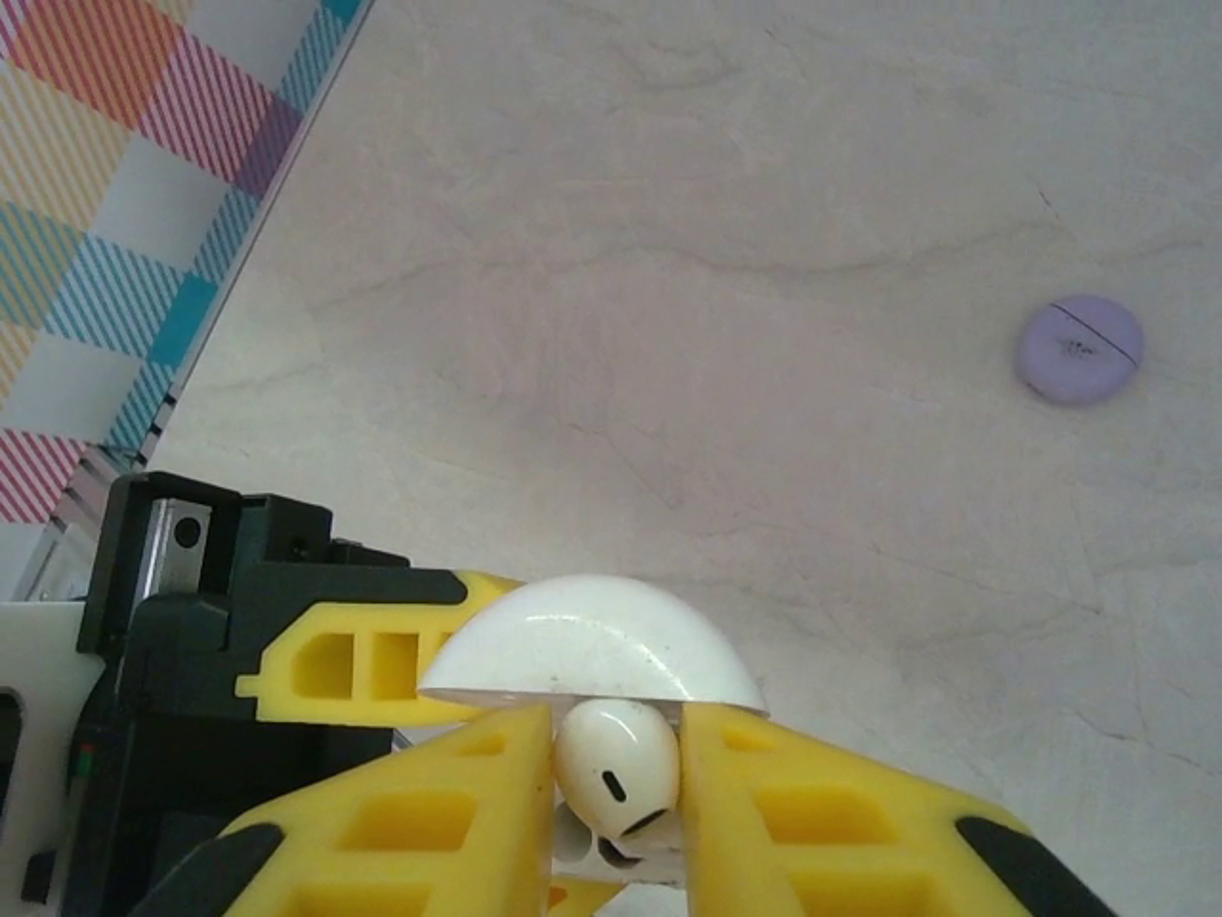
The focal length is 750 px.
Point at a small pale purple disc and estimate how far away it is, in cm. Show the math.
Pixel: (1081, 354)
Edge pixels: (1080, 295), (1080, 405)
Apparent size = 405 - 295 = 110 px
Physical size ≈ 5.0 cm
Distance from the camera = focal length * physical size / apparent size = 750 * 5.0 / 110 = 34.1 cm
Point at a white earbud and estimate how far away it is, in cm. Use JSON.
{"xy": [617, 761], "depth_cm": 8.8}
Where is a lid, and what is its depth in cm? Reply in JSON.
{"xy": [581, 639], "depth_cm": 9.4}
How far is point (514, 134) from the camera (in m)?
0.512
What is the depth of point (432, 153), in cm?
54.1
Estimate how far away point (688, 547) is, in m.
0.420
